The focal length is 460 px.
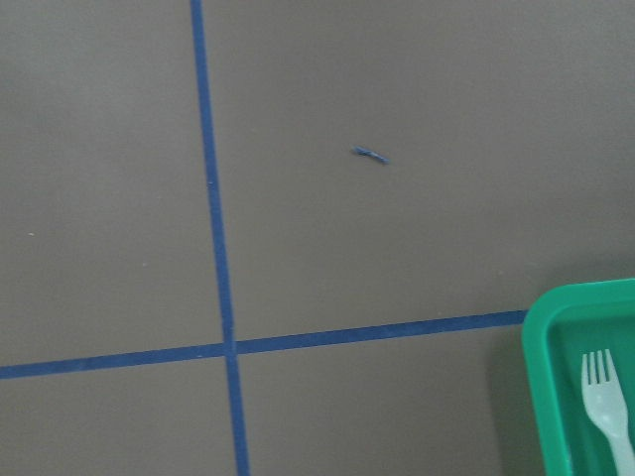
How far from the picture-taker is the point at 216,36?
395 mm

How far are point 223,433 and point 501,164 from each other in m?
0.293

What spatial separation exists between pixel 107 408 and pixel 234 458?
0.359ft

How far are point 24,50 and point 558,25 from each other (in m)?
0.460

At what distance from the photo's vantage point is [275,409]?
1.132ft

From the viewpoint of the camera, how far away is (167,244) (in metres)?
0.375

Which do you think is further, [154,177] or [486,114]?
[154,177]

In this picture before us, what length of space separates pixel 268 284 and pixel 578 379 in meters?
0.232

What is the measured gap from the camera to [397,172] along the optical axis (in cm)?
35.8

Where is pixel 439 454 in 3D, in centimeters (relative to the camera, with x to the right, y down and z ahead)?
(8.6, 15.2, 32.5)

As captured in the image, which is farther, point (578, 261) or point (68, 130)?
point (68, 130)

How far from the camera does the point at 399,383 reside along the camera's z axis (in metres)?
0.336

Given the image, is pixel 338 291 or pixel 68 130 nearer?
pixel 338 291

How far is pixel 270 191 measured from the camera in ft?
1.212

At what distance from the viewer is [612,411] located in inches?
12.20

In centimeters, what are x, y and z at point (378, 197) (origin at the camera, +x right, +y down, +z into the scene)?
(4.7, -3.3, 35.7)

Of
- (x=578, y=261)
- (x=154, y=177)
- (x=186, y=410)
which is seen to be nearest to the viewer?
(x=578, y=261)

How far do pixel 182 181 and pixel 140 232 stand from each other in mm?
54

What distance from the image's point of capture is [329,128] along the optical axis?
37.0 centimetres

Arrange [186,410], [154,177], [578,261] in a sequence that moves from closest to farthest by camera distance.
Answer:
1. [578,261]
2. [186,410]
3. [154,177]

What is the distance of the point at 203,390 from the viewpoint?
354 millimetres

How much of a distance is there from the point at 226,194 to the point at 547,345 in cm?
26.4

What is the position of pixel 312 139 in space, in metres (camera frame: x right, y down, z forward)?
(-0.004, -0.081, 0.371)
